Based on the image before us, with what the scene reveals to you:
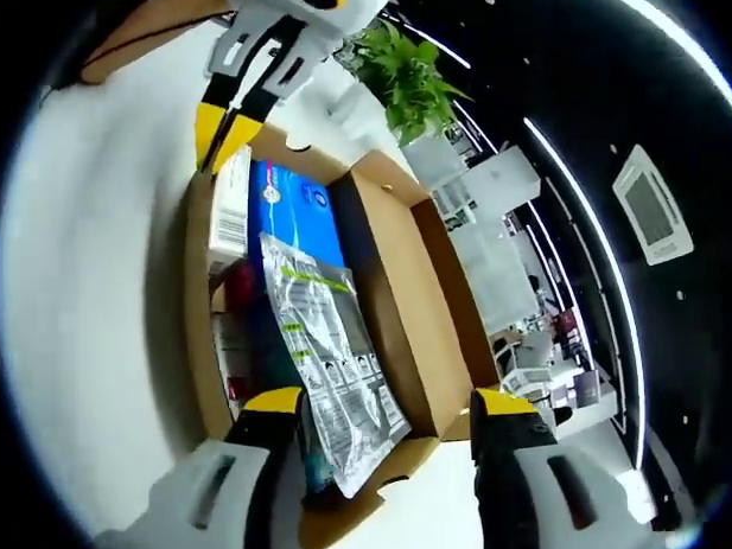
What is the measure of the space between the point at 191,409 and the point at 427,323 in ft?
0.764

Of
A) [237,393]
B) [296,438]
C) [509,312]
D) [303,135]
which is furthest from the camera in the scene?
[509,312]

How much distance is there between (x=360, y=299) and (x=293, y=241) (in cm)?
8.2

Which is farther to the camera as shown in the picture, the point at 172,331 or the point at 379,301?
the point at 379,301

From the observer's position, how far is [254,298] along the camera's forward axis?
6.48 inches

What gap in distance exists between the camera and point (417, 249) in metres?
0.328

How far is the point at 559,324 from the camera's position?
228.5 cm

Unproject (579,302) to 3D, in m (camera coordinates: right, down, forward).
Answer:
(4.403, 0.572, 3.757)

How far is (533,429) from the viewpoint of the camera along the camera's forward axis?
0.060m

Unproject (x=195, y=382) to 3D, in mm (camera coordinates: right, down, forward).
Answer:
(-118, 72, 130)

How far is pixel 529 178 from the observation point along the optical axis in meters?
4.180

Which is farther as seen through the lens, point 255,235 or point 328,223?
point 328,223

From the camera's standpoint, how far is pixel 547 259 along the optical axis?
4240mm

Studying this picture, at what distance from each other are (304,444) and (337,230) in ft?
0.690

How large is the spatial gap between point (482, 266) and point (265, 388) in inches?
39.02

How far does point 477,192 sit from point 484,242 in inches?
176.11

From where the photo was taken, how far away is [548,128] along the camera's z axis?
8.347 feet

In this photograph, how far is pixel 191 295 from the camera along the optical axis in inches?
5.51

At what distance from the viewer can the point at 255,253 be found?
6.80 inches

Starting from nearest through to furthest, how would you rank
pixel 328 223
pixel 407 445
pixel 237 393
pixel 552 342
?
pixel 237 393 → pixel 407 445 → pixel 328 223 → pixel 552 342

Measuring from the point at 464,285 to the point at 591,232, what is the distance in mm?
4347

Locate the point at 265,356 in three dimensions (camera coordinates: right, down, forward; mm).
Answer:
(-68, 54, 152)
